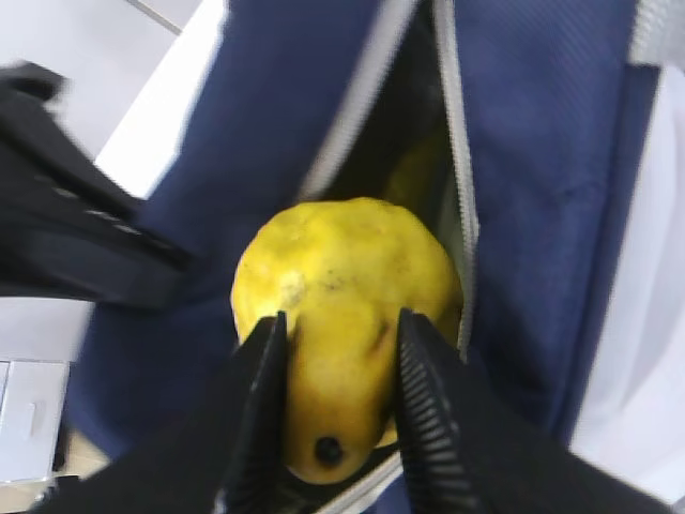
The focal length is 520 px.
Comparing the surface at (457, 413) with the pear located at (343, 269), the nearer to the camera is the surface at (457, 413).
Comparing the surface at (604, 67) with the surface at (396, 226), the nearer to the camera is the surface at (604, 67).
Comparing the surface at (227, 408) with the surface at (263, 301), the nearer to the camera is the surface at (227, 408).
